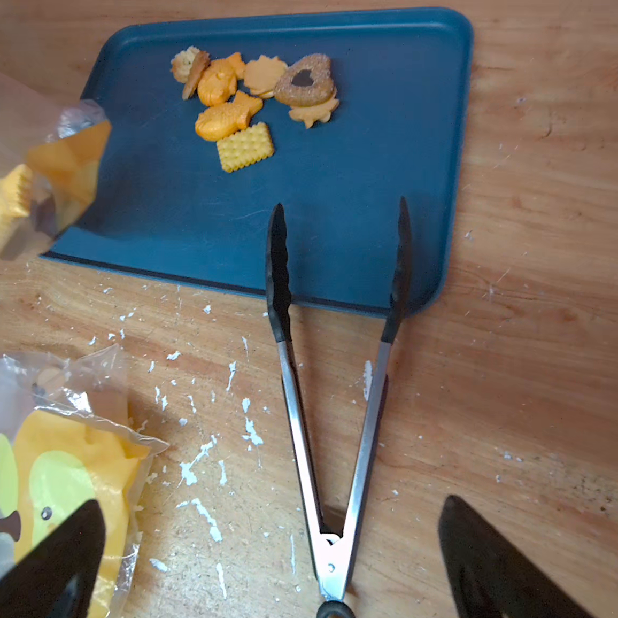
**Question:** which one's closer to the fingertips, the brown cookie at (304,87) or the bag at (19,455)?
**Answer:** bag

**Question:** If you use the tray at (176,219) as a reference, is the bag at (19,455) on the left or the right in the photo?
**Answer:** left

**Question:** On screen, relative to the brown cookie, is the tray at (176,219) up or down?
**Answer:** down

